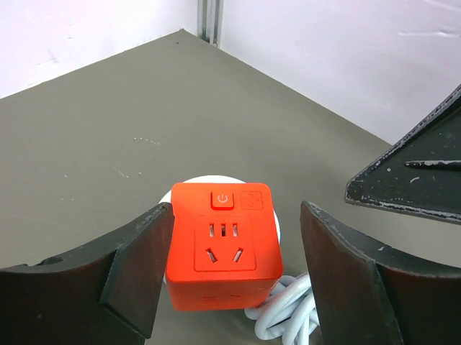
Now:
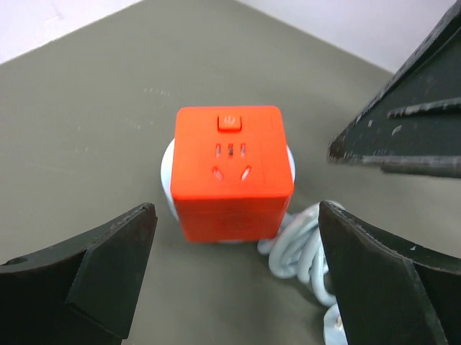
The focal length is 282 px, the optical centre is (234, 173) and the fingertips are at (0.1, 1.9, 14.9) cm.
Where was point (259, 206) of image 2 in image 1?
[249, 286]
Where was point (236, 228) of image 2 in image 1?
[225, 299]
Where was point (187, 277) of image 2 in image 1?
[173, 340]
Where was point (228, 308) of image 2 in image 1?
out of view
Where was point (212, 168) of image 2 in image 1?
[205, 250]
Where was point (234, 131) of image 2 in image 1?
[227, 209]
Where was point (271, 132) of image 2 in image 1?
[262, 211]
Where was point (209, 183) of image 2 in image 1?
[203, 266]
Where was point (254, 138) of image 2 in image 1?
[246, 217]
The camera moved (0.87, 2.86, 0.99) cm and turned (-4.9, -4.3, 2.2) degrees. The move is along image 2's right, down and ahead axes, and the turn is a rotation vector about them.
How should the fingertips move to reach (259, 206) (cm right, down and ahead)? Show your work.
In image 1: (249, 286)
Lens distortion: small
Without the rotation = (249, 286) rotated by (4.9, 4.3, -2.2) degrees = (273, 259)
Shift in y = 259 - 206 = 53 px
Pixels from centre = 259 - 173 = 86 px
Depth = (focal length * move down - pixels from centre * move ahead) / shift = (282 * 2.86 - 86 * 0.99) / 53 = (806.52 - 85.14) / 53 = 721.38 / 53 = 13.6 cm
Right of the camera = (x - centre x) * depth / focal length = (259 - 234) * 13.6 / 282 = 1.2 cm
Down from the camera = (y - centre y) * depth / focal length = (206 - 173) * 13.6 / 282 = 1.6 cm
From the fingertips = (right, down, depth) - fingertips = (1.2, 1.6, 13.6) - (0.1, 1.9, 14.9) = (1.1, -0.3, -1.3) cm
If I closed now, would that point be between the fingertips? maybe
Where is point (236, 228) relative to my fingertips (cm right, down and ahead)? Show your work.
In image 1: (225, 299)
Lens distortion: small
Without the rotation = (225, 299) rotated by (4.9, 4.3, -2.2) degrees = (250, 271)
Shift in y = 271 - 228 = 43 px
Pixels from centre = 271 - 173 = 98 px
Depth = (focal length * move down - pixels from centre * move ahead) / shift = (282 * 2.86 - 98 * 0.99) / 43 = (806.52 - 97.02) / 43 = 709.5 / 43 = 16.5 cm
Right of the camera = (x - centre x) * depth / focal length = (236 - 234) * 16.5 / 282 = 0.1 cm
Down from the camera = (y - centre y) * depth / focal length = (228 - 173) * 16.5 / 282 = 3.2 cm
From the fingertips = (right, down, depth) - fingertips = (0.1, 3.2, 16.5) - (0.1, 1.9, 14.9) = (0.0, 1.3, 1.6) cm
If I closed now, would that point be between the fingertips? no
